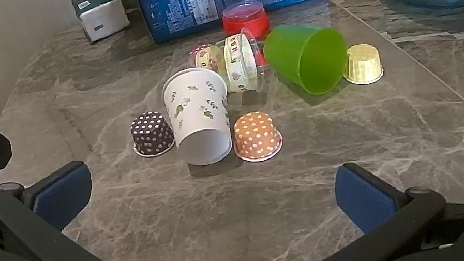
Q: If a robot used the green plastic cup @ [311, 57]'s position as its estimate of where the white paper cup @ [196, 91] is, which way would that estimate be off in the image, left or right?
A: right
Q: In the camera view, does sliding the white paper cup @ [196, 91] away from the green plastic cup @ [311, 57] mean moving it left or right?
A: left
